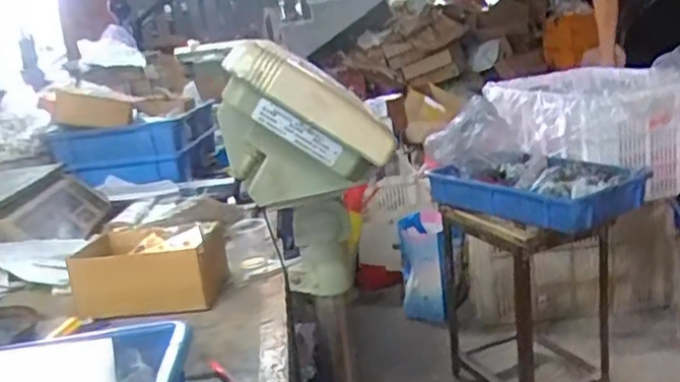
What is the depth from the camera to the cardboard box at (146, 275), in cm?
76.1
